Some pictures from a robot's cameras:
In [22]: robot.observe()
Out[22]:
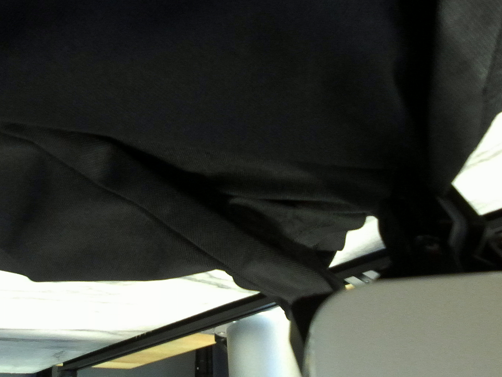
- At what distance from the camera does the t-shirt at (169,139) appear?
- 13.6 cm.
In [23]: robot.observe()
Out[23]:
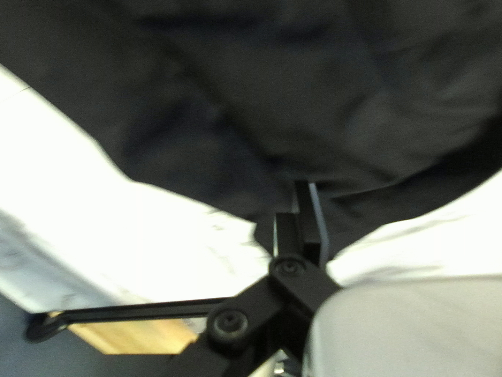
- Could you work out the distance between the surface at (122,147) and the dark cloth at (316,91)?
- 16.6 cm.
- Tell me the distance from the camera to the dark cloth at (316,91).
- 22.8 cm.
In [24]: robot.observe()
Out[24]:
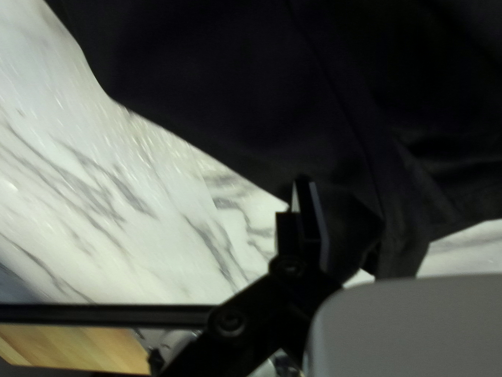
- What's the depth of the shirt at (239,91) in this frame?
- 17.7 cm.
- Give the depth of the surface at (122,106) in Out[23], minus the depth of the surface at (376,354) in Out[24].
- 22.7 cm.
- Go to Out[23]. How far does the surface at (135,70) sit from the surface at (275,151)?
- 11.2 cm.
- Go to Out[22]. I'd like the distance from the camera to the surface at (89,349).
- 51.0 cm.
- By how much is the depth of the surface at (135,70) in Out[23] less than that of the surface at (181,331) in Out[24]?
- 10.8 cm.
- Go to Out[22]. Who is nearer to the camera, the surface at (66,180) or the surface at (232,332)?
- The surface at (66,180).
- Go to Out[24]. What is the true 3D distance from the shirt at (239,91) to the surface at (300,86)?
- 2.9 cm.
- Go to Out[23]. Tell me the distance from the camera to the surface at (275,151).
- 27.0 cm.
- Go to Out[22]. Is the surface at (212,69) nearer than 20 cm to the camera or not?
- Yes.
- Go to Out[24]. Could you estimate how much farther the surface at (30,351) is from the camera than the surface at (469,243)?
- 29.0 cm.
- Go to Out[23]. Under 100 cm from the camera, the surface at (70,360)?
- Yes.
